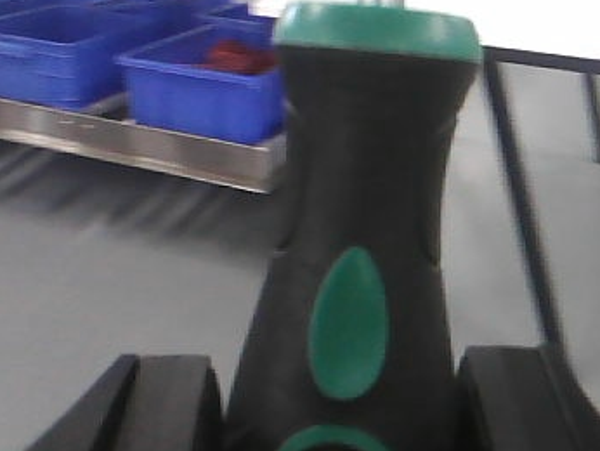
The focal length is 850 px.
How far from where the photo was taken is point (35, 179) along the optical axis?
2438mm

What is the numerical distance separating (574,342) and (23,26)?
61.52 inches

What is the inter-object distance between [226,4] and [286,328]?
253.0 cm

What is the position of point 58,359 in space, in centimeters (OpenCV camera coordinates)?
(-49.1, 27.3, 178.5)

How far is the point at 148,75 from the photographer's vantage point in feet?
6.070

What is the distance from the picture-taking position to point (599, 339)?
1809mm

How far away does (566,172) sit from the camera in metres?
2.441

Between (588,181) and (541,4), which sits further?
(588,181)

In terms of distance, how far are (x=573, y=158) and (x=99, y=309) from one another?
1439 millimetres

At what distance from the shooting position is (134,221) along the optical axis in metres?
2.244

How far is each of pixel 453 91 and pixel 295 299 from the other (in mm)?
33

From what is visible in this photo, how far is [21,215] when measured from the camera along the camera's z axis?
226.9 centimetres

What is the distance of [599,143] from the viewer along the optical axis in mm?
2477

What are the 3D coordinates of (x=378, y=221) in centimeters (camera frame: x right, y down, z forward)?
(1.0, -0.1, 10.7)

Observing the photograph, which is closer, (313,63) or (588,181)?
(313,63)

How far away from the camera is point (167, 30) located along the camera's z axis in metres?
2.271

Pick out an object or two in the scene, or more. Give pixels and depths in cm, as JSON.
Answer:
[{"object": "screwdriver", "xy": [358, 250], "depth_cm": 10.5}]
